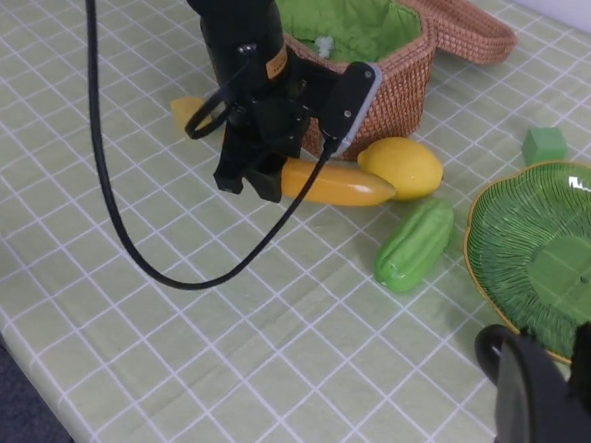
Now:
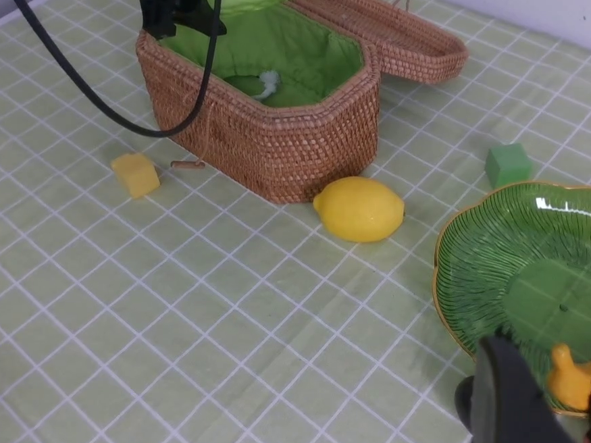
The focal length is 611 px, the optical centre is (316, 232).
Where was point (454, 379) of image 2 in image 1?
[474, 329]
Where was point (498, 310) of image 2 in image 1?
[521, 275]
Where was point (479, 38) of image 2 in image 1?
[527, 30]
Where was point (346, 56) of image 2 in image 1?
[404, 26]
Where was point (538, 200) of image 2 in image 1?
[571, 179]
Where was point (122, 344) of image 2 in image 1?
[168, 264]
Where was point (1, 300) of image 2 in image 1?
[58, 213]
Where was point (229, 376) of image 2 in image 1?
[265, 303]
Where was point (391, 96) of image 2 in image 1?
[438, 74]
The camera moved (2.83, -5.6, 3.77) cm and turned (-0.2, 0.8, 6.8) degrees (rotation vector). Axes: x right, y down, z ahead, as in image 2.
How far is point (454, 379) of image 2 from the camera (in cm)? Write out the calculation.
In image 1: (474, 329)
Lens distortion: small
Without the rotation = (474, 329) rotated by (0.2, -0.8, -6.8) degrees = (475, 308)
Disparity in y = 308 − 379 = -71 px
Pixels from centre = 308 − 232 = 76 px
Depth = (focal length × move down − pixels from centre × move ahead) / disparity = (611 × (-5.6) − 76 × 3.77) / (-71) = (-3421.6 − 286.52) / (-71) = -3708.12 / (-71) = 52.2 cm
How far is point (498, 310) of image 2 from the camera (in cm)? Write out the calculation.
In image 1: (521, 275)
Lens distortion: small
Without the rotation = (521, 275) rotated by (0.2, -0.8, -6.8) degrees = (515, 249)
Disparity in y = 249 − 310 = -61 px
Pixels from centre = 249 − 232 = 17 px
Depth = (focal length × move down − pixels from centre × move ahead) / disparity = (611 × (-5.6) − 17 × 3.77) / (-61) = (-3421.6 − 64.09) / (-61) = -3485.69 / (-61) = 57.1 cm
